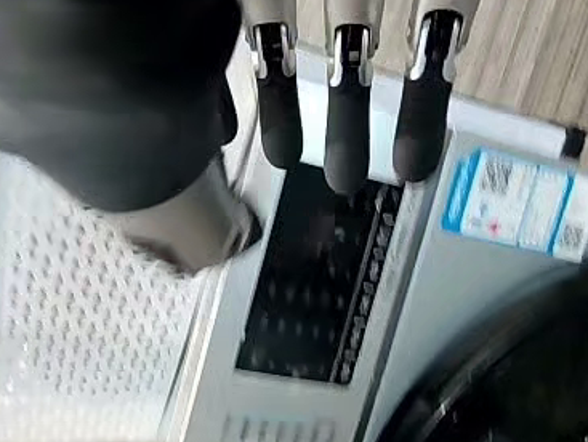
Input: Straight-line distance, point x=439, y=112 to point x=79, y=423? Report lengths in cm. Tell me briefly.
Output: The Euclidean distance from point x=439, y=112 to point x=79, y=423 measures 46.1 cm.
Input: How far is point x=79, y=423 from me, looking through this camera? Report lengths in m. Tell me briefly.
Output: Measured from the camera, point x=79, y=423 is 0.472 m away.
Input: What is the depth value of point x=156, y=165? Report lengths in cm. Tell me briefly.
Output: From where the picture was taken, point x=156, y=165 is about 8.1 cm away.
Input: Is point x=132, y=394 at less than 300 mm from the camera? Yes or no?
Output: No.
